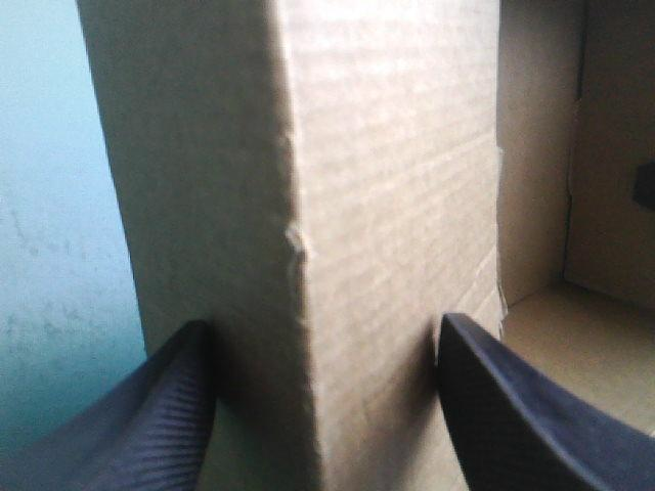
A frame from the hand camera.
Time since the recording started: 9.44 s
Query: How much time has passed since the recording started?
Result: 9.44 s
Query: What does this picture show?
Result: A close-up of brown cardboard between two dark gripper fingers, with a pale blue surface on the left and more cardboard on the right.
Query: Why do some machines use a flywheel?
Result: A flywheel stores rotational energy and helps keep the machine's speed steady.
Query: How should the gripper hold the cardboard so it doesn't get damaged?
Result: Gently, without crushing it
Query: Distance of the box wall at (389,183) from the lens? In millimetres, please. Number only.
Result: 101
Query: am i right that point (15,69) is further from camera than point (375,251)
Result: Yep
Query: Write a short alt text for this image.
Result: Two dark gripper fingers on either side of a brown cardboard edge.
